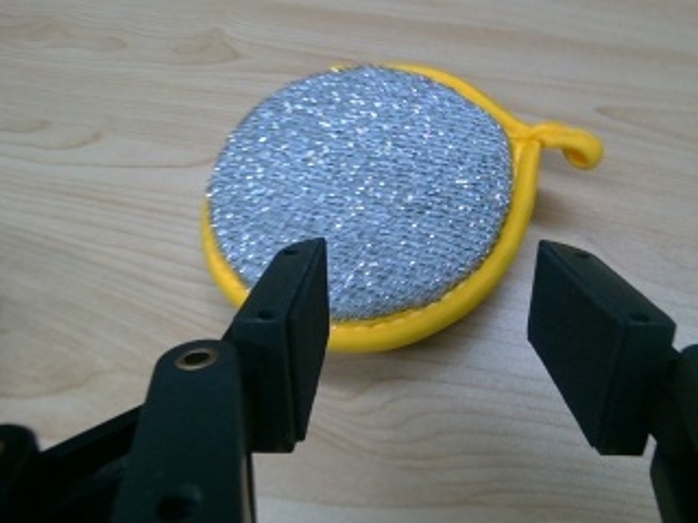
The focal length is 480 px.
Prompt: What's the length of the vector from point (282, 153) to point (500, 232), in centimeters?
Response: Approx. 8.0 cm

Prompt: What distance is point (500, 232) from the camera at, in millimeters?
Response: Approx. 154 mm

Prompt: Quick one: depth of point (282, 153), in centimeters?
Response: Approx. 16.8 cm

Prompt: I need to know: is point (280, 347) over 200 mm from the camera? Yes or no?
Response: No

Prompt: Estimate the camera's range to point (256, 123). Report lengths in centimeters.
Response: Approx. 17.5 cm

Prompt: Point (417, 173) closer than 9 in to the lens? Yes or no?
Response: Yes

